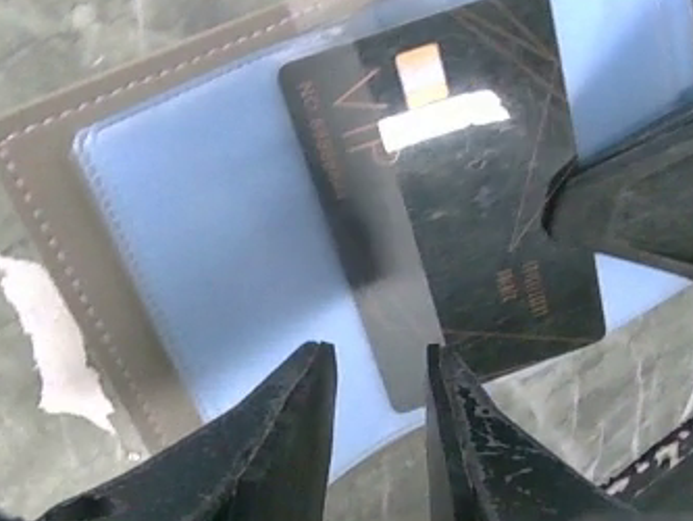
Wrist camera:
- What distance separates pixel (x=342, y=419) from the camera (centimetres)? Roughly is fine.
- ~18 centimetres
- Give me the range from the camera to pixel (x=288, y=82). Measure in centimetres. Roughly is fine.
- ~15 centimetres
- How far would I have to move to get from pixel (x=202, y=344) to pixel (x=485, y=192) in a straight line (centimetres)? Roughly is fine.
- ~7 centimetres
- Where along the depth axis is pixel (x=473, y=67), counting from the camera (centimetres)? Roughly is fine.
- ~16 centimetres
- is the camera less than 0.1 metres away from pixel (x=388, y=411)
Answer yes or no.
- no
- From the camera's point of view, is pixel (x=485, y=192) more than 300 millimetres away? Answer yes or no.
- no
